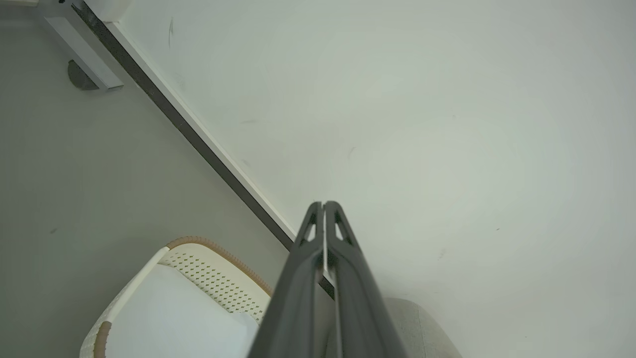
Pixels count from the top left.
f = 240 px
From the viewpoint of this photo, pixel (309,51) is 53 centimetres away.
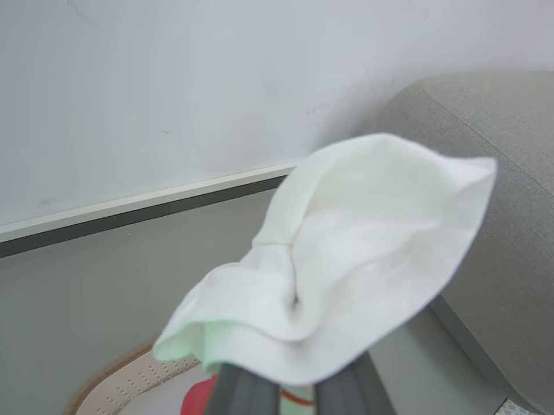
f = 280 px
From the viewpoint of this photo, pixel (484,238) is 39 centimetres away.
